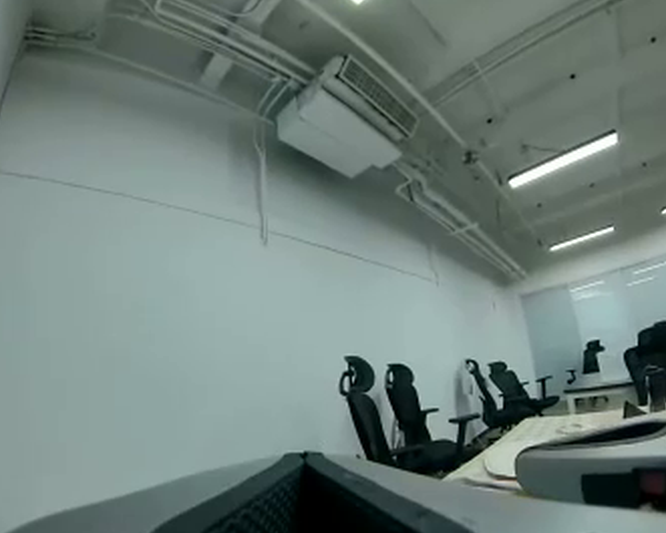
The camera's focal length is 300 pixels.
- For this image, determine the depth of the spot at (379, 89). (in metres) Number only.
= 2.022
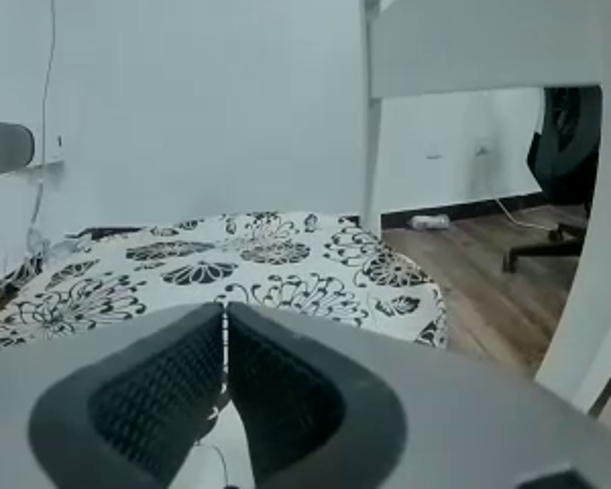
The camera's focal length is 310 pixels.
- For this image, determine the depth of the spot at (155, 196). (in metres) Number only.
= 1.337
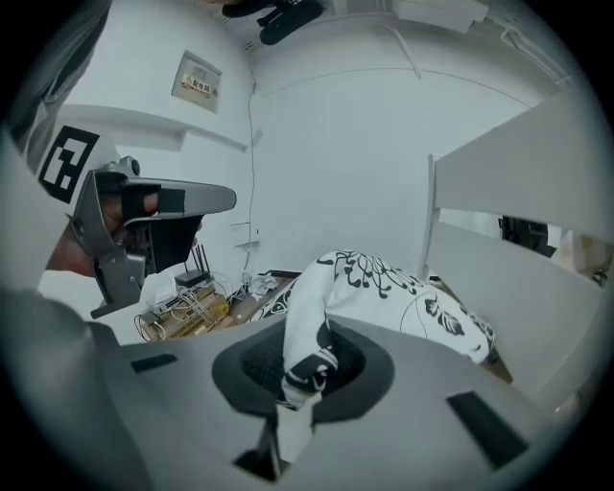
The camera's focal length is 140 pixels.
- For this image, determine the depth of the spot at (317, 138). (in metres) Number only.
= 1.128
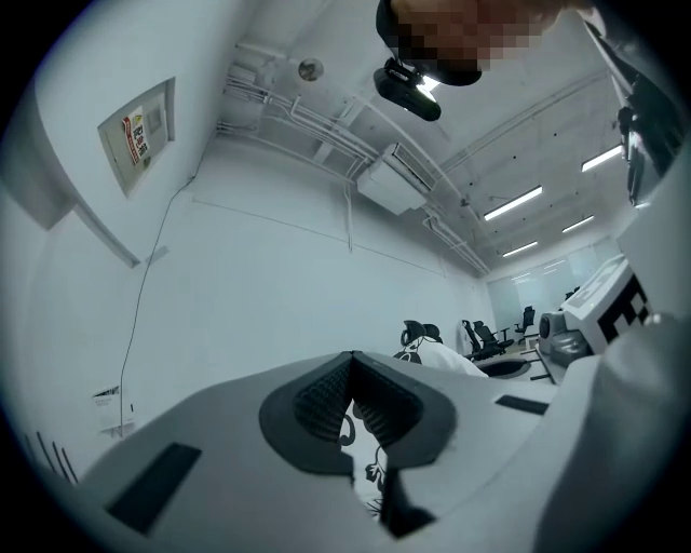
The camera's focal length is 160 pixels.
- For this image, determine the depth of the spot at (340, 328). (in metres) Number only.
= 1.435
